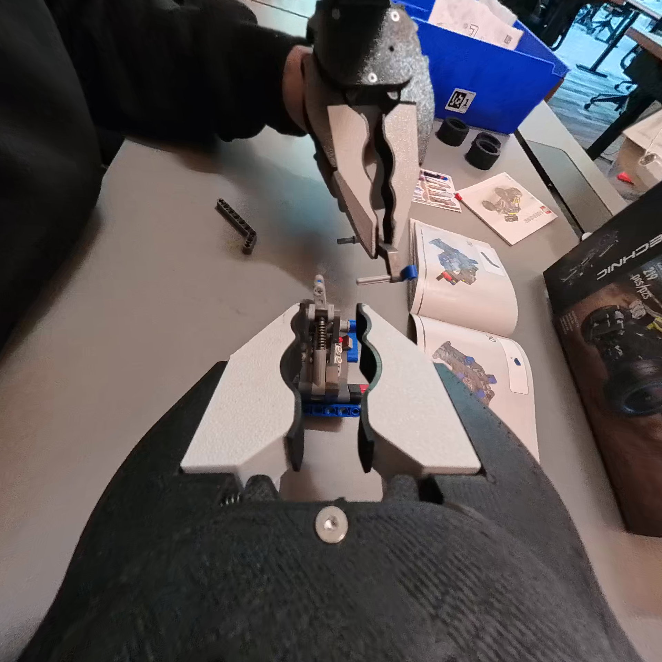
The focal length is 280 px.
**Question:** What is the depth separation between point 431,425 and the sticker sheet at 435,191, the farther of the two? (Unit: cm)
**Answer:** The sticker sheet at 435,191 is 29.7 cm farther back.

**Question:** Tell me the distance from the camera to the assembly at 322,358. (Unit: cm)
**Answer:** About 16.6 cm.

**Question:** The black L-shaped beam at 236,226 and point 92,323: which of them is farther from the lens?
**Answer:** The black L-shaped beam at 236,226, by depth.

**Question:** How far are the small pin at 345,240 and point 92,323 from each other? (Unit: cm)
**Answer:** I'd say 19.4 cm.

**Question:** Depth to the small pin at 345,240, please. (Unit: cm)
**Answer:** 23.1 cm from the camera.

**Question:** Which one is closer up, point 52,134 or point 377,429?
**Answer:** Point 377,429 sits closer.

